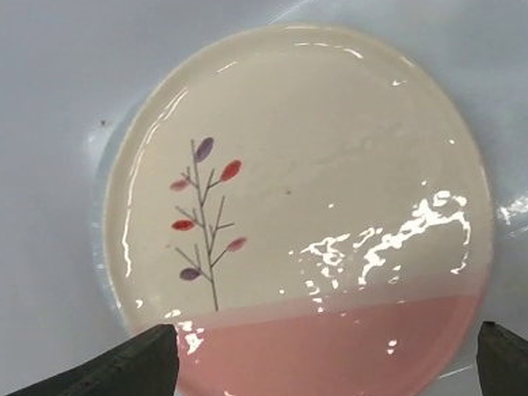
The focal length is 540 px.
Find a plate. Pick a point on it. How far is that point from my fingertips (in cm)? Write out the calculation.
Where the fingertips would meet: at (326, 337), depth ≈ 14.9 cm
Plate: at (299, 212), depth ≈ 27.2 cm
Forward = object depth − fingertip depth = 27.2 − 14.9 = 12.3 cm
Right of the fingertips ≈ -1.5 cm
Down from the fingertips ≈ -4.8 cm
Distance = √(forward² + right² + down²) = √(12.3² + (-1.5)² + (-4.8)²) = 13.3 cm
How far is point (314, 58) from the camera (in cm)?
26.4
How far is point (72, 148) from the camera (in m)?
0.337
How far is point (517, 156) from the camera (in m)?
0.283
